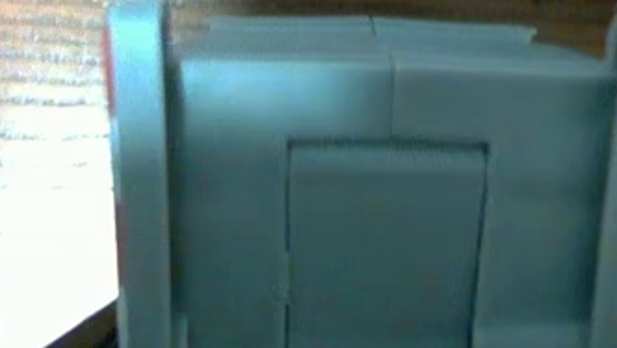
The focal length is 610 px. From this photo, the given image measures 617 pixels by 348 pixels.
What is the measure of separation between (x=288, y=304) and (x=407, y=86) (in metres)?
0.027

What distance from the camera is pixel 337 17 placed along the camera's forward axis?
0.354ft

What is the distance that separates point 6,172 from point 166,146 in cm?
7.2

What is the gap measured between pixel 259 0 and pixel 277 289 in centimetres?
6.0

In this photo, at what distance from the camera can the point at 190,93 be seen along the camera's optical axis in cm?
6.2

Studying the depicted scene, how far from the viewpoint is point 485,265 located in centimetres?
6.7

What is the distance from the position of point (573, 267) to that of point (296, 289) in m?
0.031

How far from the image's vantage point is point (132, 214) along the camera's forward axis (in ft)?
0.209

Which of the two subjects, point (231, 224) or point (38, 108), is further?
point (38, 108)

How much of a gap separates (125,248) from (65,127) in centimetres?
6.1

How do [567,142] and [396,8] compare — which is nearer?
[567,142]

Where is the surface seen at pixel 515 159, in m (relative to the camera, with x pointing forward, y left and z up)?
(0.063, -0.022, 0.002)

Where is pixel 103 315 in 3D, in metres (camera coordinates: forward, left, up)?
(0.089, 0.028, -0.019)

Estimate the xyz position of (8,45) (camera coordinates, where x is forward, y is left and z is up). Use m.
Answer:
(0.113, 0.055, 0.024)

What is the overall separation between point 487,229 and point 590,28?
0.063 meters

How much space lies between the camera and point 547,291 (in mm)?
68

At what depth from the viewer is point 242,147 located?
0.209ft

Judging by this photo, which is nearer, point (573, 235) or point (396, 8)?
point (573, 235)

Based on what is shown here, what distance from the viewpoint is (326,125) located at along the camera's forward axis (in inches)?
2.47

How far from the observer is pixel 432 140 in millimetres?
63

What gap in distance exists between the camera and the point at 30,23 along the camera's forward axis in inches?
4.38
